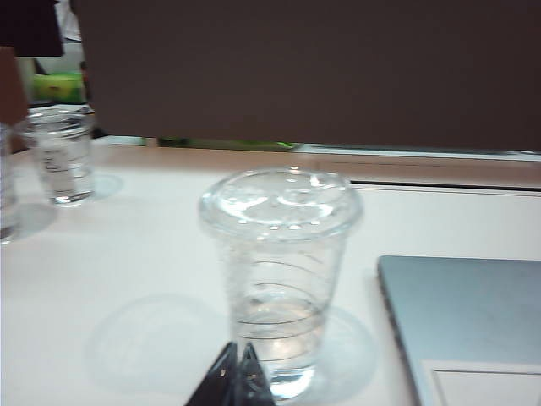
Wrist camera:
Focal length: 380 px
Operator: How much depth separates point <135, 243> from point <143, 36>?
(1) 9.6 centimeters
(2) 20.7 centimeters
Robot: 2
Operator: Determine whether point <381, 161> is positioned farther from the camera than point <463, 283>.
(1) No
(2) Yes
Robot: 2
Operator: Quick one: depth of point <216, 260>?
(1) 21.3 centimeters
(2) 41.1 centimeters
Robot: 2
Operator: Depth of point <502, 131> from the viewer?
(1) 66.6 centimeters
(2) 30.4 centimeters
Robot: 1
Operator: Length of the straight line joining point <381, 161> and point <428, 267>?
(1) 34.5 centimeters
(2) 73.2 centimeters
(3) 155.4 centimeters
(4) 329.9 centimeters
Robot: 1
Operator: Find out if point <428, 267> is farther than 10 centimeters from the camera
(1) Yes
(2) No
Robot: 1
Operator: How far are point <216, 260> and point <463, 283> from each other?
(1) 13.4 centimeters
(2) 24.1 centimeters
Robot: 2
